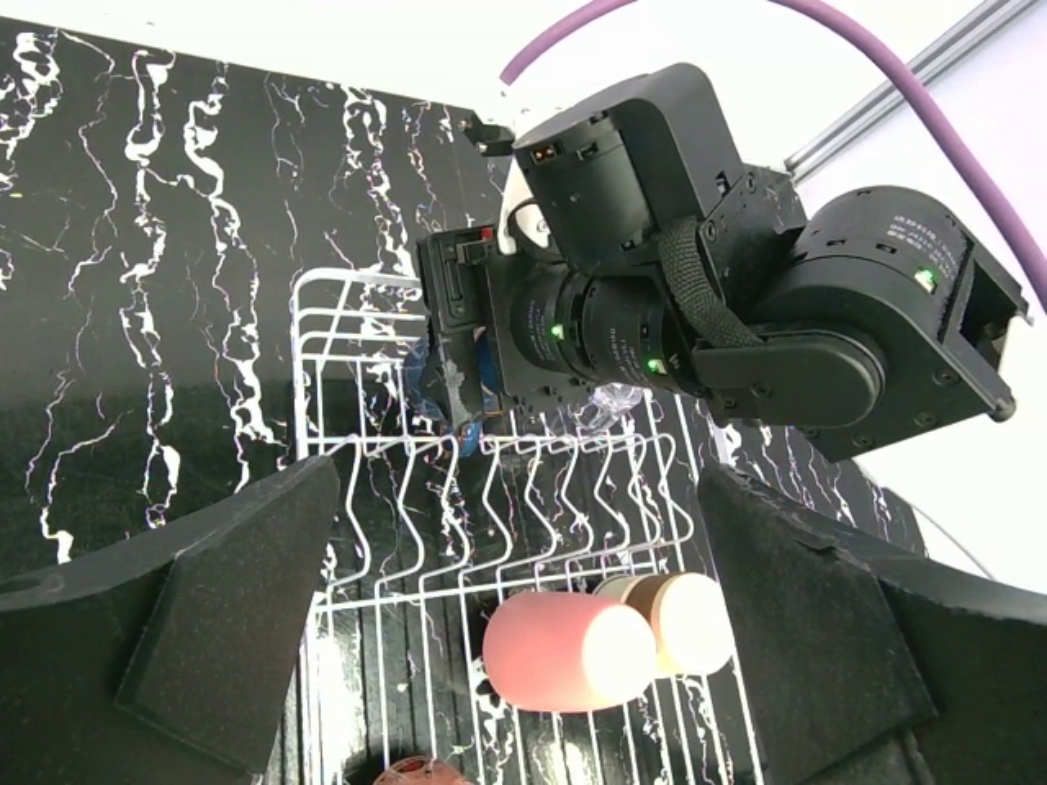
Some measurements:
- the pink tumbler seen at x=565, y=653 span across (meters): 0.07
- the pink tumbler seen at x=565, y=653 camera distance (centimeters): 36
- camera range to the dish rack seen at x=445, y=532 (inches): 19
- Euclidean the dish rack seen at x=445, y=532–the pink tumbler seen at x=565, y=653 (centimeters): 15
